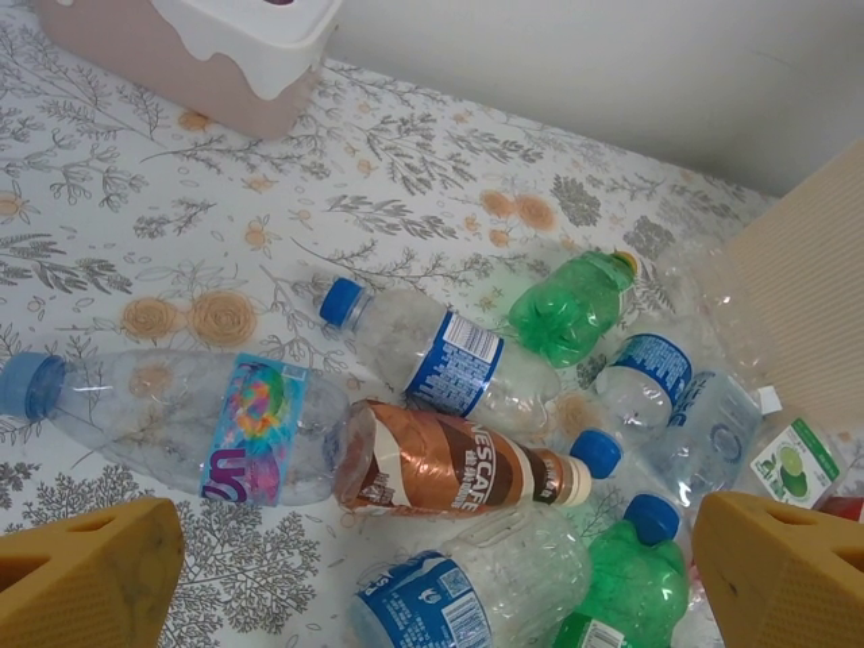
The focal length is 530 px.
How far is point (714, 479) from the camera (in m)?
0.36
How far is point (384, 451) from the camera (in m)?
0.26
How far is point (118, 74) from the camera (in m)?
0.38
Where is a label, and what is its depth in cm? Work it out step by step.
Location: (247, 462)
Edges: (236, 501), (275, 361)
Size in the image = √((275 − 236)² + (501 − 361)²) = 145 px
True size ≈ 7.1 cm
Depth = focal length × true size / size in the image = 530 × 7.1 / 145 = 26.0 cm
